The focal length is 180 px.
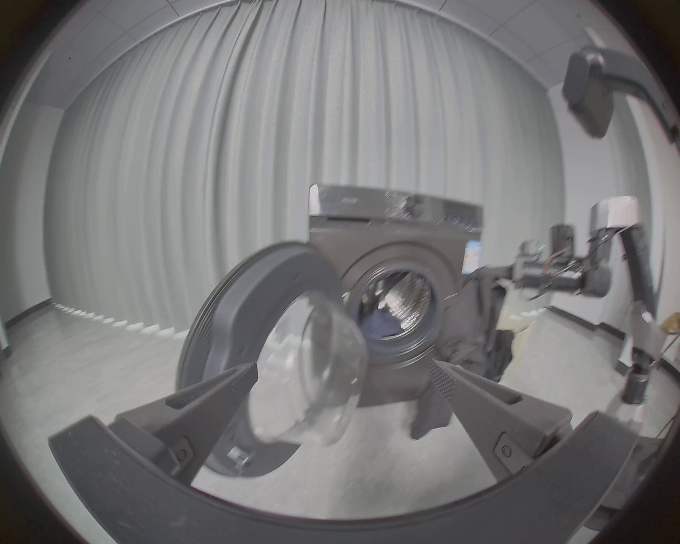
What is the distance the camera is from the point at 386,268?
0.540 m

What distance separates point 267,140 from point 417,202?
87.3 centimetres

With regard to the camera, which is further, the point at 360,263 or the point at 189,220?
the point at 189,220

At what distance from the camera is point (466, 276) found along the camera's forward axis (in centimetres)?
56.6

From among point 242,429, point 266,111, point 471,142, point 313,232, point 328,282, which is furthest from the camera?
point 471,142

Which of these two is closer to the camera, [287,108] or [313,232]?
[313,232]

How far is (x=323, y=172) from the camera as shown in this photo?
0.902 m

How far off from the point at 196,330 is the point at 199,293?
3.311ft

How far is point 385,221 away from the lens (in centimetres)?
49.8

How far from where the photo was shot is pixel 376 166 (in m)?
0.931

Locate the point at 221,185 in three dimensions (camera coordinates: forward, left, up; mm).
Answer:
(845, 643, 475)

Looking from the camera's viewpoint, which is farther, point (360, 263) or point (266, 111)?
point (266, 111)

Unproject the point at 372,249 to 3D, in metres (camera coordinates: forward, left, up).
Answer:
(0.518, -0.094, 0.063)

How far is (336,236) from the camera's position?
50.1 cm

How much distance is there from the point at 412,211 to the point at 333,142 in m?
0.701

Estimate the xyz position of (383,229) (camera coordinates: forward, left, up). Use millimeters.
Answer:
(504, -124, 119)

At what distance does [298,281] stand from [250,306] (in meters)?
0.092

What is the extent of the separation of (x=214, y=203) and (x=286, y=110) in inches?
26.07

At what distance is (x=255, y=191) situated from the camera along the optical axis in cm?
87.4

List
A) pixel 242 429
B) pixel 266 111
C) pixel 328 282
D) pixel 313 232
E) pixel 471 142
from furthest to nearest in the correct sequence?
pixel 471 142 > pixel 266 111 > pixel 313 232 > pixel 328 282 > pixel 242 429

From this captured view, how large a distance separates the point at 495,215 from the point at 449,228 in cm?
102.4

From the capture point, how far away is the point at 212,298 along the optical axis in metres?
0.166

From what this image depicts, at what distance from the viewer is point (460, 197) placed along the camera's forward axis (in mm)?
1012
